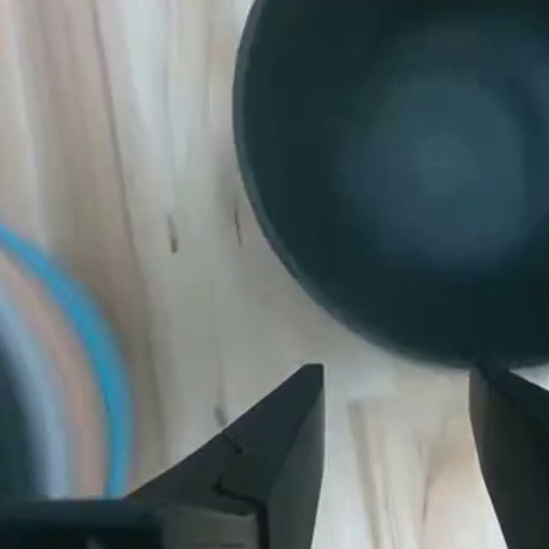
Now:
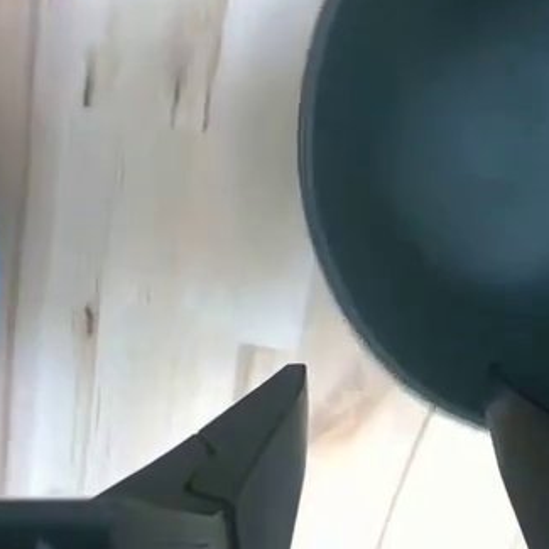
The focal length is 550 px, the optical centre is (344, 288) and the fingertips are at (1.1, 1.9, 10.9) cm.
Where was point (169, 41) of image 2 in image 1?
[221, 189]
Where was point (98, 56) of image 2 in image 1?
[174, 213]
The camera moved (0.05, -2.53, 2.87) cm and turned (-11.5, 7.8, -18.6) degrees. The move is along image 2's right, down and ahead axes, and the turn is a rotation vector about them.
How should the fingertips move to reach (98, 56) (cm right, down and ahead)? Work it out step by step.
In image 1: (174, 213)
Lens distortion: small
Without the rotation = (174, 213) rotated by (11.5, -7.8, 18.6) degrees = (132, 20)
Shift in y = 20 - 56 = -36 px
Pixels from centre = 20 - 288 = -268 px
Depth = (focal length * move down - pixels from centre * move ahead) / shift = (550 * (-2.53) - (-268) * 2.87) / (-36) = (-1391.5 - (-769.16)) / (-36) = -622.34 / (-36) = 17.3 cm
Right of the camera = (x - centre x) * depth / focal length = (98 - 344) * 17.3 / 550 = -7.7 cm
Down from the camera = (y - centre y) * depth / focal length = (56 - 288) * 17.3 / 550 = -7.3 cm
Offset = (right, down, depth) - fingertips = (-7.7, -7.3, 17.3) - (1.1, 1.9, 10.9) = (-8.8, -9.2, 6.4) cm
Between the fingers? no
